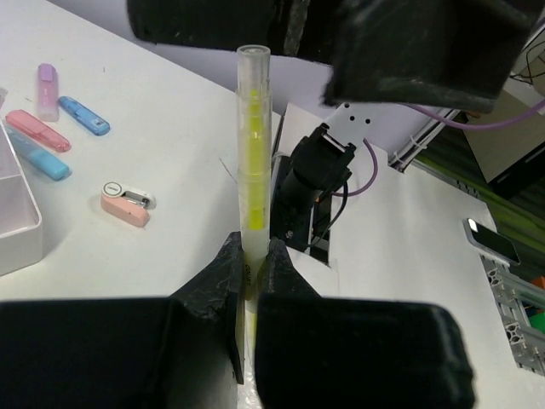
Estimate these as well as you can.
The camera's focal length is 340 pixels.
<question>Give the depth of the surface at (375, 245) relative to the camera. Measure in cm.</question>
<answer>Around 61.5 cm.</answer>
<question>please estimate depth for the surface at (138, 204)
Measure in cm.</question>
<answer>The camera is 42.8 cm from the surface at (138, 204).</answer>
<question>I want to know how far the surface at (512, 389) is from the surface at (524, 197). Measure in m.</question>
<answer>Around 3.501 m, point to point.</answer>
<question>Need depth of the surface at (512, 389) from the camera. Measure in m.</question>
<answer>I'd say 0.540 m.</answer>
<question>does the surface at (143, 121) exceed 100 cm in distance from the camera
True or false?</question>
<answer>False</answer>
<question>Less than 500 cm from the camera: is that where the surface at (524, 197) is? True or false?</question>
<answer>True</answer>
